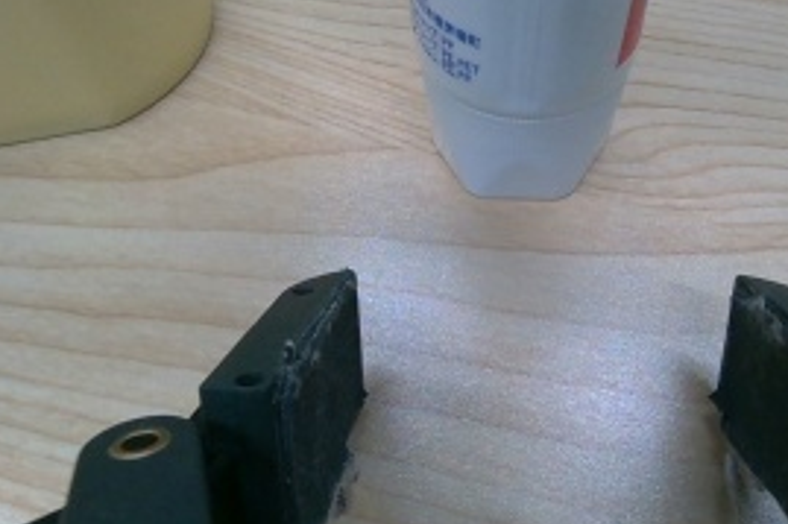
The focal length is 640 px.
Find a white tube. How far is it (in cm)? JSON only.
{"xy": [528, 13], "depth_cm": 8.8}
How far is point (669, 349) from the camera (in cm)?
11.2
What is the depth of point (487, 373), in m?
0.11
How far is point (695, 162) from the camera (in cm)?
13.2
